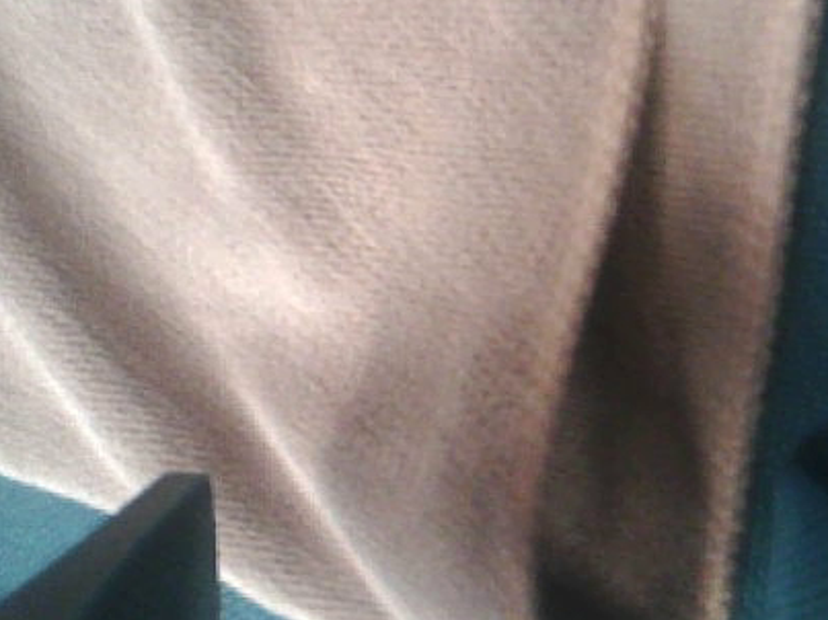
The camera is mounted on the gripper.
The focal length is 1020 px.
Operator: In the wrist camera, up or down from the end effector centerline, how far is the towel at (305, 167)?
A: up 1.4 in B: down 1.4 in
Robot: A
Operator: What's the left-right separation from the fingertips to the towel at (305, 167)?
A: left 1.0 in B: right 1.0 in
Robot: A
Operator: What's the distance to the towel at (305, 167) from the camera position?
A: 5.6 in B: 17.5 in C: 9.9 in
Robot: A
